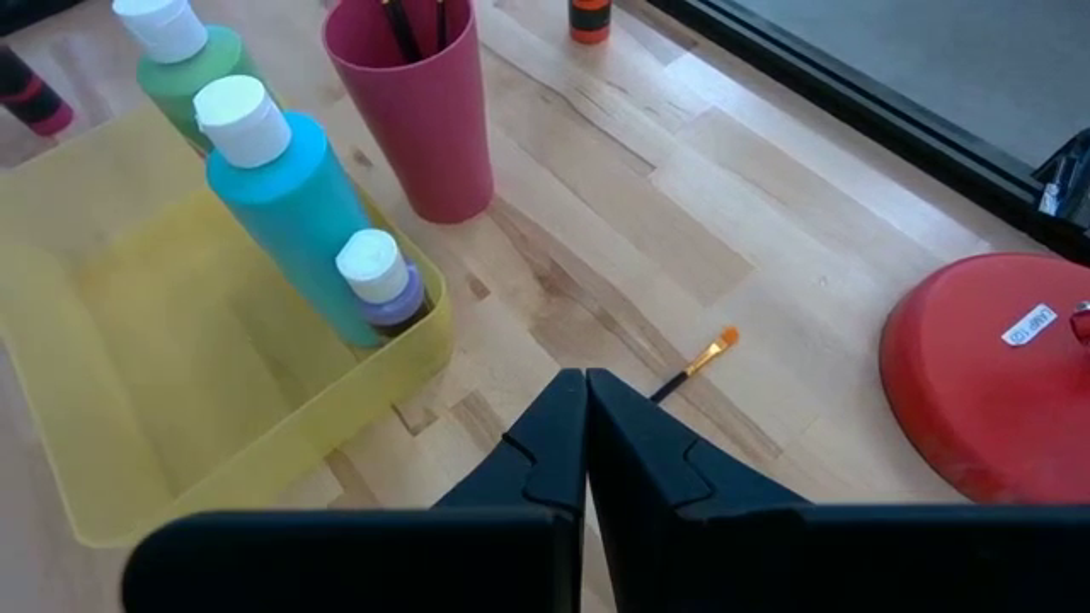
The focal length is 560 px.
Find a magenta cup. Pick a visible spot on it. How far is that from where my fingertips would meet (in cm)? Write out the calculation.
Where the fingertips would meet: at (595, 396), depth ≈ 10.9 cm
Magenta cup: at (413, 103), depth ≈ 27.4 cm
Forward = object depth - fingertip depth = 27.4 - 10.9 = 16.5 cm
Right of the fingertips ≈ -7.4 cm
Down from the fingertips ≈ -11.7 cm
Distance = sqrt(forward^2 + right^2 + down^2) = sqrt(16.5^2 + (-7.4)^2 + (-11.7)^2) = 21.5 cm
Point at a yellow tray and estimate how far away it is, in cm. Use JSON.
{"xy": [103, 343], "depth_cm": 34.1}
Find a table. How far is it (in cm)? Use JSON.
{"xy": [562, 256], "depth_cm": 35.1}
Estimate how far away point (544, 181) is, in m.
0.381
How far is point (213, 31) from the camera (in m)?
0.256
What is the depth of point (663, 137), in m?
0.393
